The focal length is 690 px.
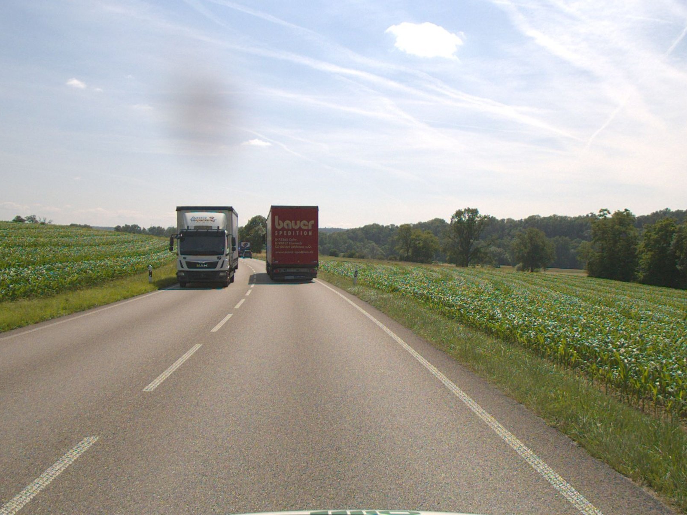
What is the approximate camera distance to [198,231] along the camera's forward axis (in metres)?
33.1

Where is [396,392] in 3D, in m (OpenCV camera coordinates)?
(0.60, 1.45, 7.86)

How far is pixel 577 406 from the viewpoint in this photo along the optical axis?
6635mm

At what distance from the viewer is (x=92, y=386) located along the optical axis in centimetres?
806

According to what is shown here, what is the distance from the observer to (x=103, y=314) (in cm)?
1774

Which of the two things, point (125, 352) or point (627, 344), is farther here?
point (627, 344)

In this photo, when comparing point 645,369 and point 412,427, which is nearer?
point 412,427

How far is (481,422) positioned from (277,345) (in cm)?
569

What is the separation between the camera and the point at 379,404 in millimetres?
7216

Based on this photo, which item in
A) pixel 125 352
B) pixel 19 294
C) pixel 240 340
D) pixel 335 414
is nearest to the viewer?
pixel 335 414

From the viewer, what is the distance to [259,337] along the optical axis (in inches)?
498

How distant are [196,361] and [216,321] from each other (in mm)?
5969

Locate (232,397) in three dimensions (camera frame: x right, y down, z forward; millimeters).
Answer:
(-1204, 1450, 7522)

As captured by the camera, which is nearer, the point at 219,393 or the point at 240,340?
the point at 219,393

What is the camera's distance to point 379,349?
11.5m

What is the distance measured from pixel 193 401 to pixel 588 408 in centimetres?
391

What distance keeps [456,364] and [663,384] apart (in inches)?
133

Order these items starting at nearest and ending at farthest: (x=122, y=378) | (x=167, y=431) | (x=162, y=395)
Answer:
(x=167, y=431)
(x=162, y=395)
(x=122, y=378)

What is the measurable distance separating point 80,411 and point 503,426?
4.02 meters

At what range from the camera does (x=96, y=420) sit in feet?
20.9

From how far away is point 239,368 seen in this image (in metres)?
9.37

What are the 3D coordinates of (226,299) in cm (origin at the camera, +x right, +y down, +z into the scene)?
(-396, 135, 2331)

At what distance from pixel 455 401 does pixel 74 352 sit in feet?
20.8
